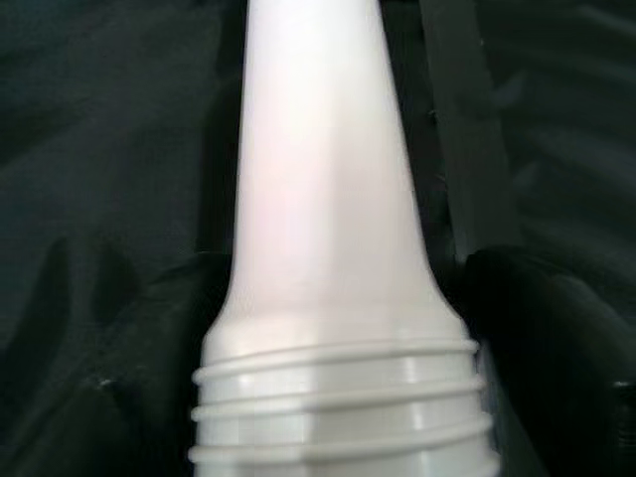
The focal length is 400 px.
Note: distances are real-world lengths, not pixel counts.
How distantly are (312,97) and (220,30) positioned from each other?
2.52 inches

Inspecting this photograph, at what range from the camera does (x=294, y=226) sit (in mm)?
74

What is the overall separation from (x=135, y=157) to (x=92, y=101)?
0.090 feet

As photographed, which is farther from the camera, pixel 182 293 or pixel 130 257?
pixel 130 257

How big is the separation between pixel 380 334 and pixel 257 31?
0.09 m

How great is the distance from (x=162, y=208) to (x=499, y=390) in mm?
92

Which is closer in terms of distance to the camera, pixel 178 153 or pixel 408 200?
pixel 408 200

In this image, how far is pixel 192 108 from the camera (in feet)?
0.40

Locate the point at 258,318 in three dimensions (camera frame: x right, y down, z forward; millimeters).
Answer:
(-10, 14, 65)

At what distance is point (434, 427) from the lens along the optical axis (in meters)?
0.06

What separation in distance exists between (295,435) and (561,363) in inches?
1.72

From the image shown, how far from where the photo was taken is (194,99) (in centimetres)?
12.4

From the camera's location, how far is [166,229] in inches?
4.00

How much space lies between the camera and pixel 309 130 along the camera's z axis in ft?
0.28

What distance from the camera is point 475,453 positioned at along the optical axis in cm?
6.1

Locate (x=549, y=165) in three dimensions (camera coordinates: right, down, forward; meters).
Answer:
(0.064, -0.018, 0.111)

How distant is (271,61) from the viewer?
3.87 inches

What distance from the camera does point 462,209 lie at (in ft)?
0.33

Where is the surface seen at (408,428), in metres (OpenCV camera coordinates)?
(0.013, 0.028, 0.057)
